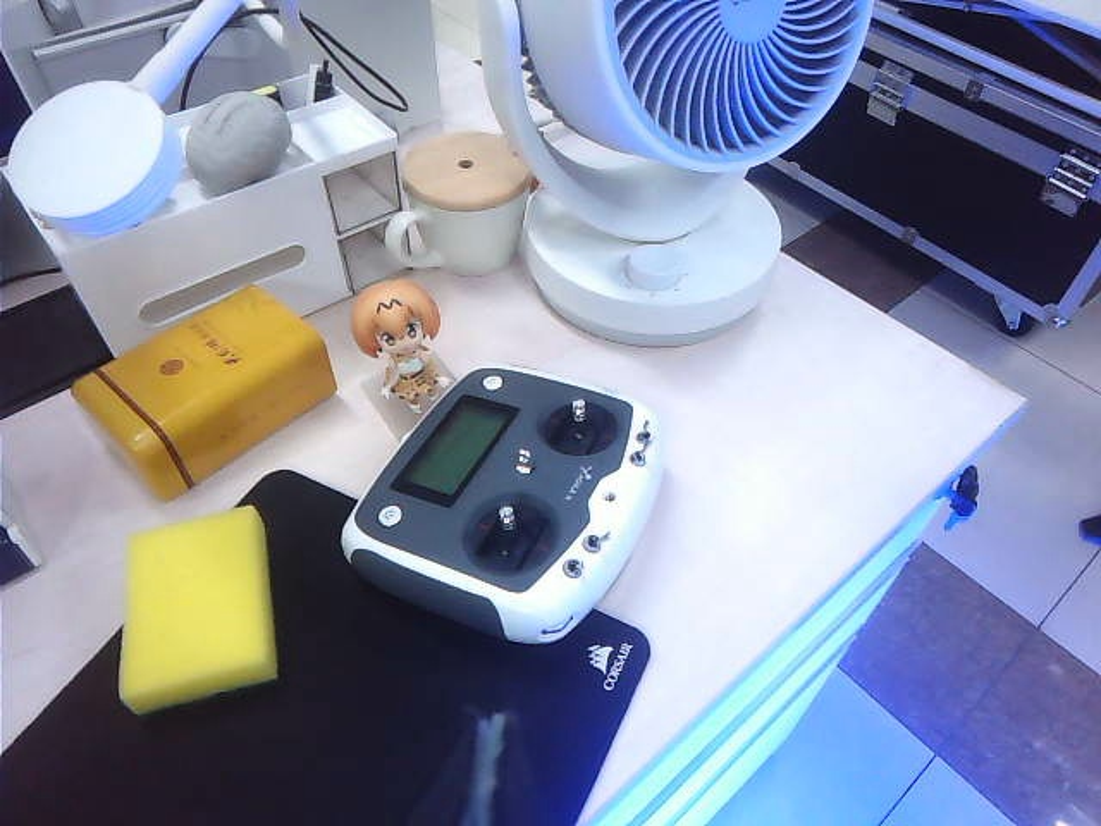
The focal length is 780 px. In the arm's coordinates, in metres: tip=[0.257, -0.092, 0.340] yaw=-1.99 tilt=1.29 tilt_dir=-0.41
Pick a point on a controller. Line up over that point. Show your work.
Controller: at (510, 499)
Spot straight below the gripper: below the picture
Gap right in the picture ≈ -0.031 m
Gap up in the picture ≈ 0.237 m
Picture right, in the arm's axes = (cos(yaw), sin(yaw)) = (cos(-1.99), sin(-1.99)) = (-0.407, -0.913)
Picture up, in the arm's axes = (-sin(yaw), cos(yaw)) = (0.913, -0.407)
Move = gap right × picture right + gap up × picture up = -0.031 × (-0.407, -0.913) + 0.237 × (0.913, -0.407) = (0.229, -0.068) m
Target = tip + move = (0.257, -0.092) + (0.229, -0.068) = (0.486, -0.160) m
Distance to move = √(0.229² + (-0.068)²) = 0.239 m
Lined up before the move (within 0.02 m)? 0.239 ≥ 0.02, so no
